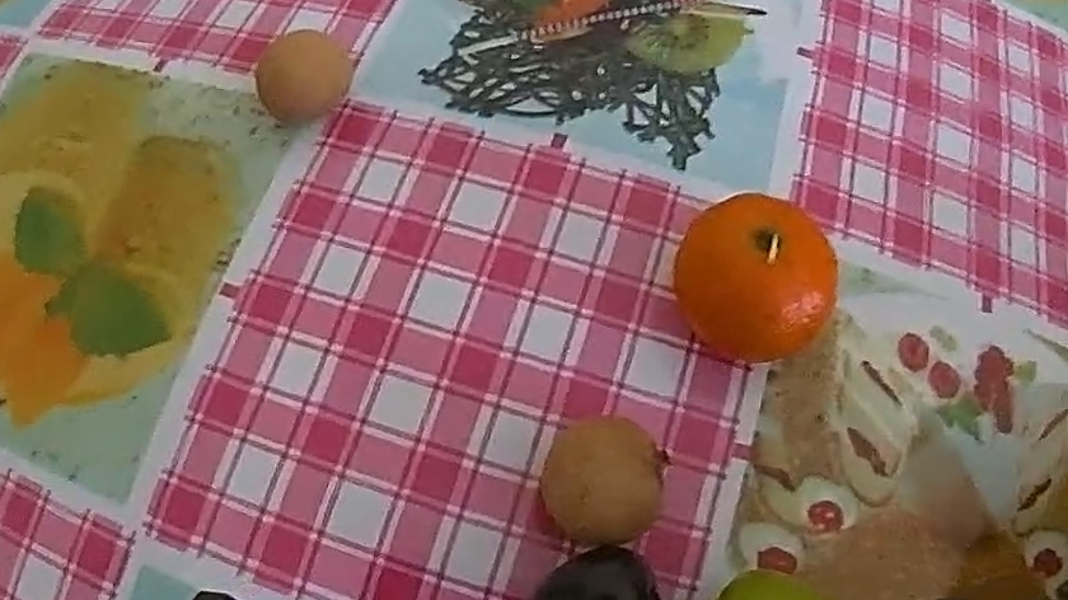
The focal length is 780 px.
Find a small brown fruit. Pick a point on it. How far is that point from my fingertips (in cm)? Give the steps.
Where the fingertips would meet: at (572, 573), depth ≈ 13.1 cm
Small brown fruit: at (605, 470), depth ≈ 15.3 cm
Ahead = object depth − fingertip depth = 15.3 − 13.1 = 2.2 cm
Right of the fingertips ≈ 0.7 cm
Down from the fingertips ≈ -1.5 cm
Straight-line distance = √(ahead² + right² + down²) = √(2.2² + 0.7² + (-1.5)²) = 2.8 cm
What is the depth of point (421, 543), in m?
0.166
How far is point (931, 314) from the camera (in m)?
0.194
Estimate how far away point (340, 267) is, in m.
0.185
